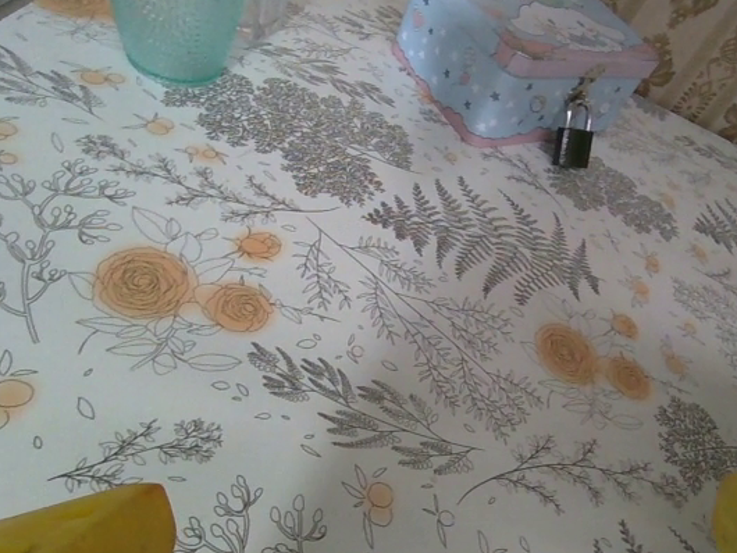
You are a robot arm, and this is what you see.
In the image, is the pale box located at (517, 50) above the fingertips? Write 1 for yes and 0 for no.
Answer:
1.
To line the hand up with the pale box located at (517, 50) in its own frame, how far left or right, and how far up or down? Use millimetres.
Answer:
Shift 51 millimetres right and 70 millimetres up.
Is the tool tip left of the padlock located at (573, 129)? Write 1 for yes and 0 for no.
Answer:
1
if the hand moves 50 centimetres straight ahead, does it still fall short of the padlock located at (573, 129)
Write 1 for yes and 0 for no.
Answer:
0
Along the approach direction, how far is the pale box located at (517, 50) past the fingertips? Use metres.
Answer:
0.304 metres from the fingertips.
